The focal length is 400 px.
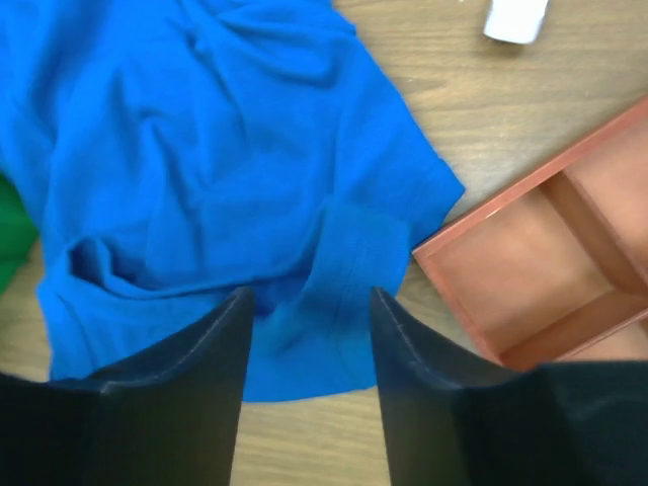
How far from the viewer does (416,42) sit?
0.851 feet

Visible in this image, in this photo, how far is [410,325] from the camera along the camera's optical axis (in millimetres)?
103

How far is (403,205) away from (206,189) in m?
0.137

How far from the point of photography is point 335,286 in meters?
0.197

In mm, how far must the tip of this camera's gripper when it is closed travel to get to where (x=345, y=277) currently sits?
50

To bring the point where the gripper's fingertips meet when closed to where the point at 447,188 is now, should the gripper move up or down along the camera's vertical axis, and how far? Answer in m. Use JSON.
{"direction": "up", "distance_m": 0.053}

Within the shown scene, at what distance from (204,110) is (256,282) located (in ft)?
0.399

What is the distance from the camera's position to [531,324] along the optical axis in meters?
0.249

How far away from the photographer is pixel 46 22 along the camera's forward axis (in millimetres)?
280

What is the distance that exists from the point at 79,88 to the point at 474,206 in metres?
0.285

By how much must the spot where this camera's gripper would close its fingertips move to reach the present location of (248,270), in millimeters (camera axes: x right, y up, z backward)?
(-46, 2, -119)

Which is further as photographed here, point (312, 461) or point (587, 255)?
point (312, 461)

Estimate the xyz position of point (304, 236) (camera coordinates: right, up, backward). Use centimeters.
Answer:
(-1.5, 0.6, -26.3)

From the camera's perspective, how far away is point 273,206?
0.277 meters

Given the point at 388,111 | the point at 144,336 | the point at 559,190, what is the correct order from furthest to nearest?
the point at 144,336 → the point at 388,111 → the point at 559,190

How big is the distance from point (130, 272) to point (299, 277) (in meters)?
0.124

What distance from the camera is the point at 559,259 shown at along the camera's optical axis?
0.800ft

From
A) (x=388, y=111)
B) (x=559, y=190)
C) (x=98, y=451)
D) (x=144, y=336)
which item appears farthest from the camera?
(x=144, y=336)

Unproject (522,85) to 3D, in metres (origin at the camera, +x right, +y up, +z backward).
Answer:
(0.123, 0.100, -0.247)

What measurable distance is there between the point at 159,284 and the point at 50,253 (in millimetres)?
96

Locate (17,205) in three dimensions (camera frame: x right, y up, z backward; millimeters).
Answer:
(-241, 31, -306)

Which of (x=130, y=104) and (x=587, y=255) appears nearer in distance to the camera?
(x=587, y=255)

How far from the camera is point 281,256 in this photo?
26.5 centimetres

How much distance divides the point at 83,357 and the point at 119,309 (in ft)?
0.172

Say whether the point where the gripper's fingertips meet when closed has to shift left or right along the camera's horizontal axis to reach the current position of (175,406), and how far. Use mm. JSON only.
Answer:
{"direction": "left", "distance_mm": 22}

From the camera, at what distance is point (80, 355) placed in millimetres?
277
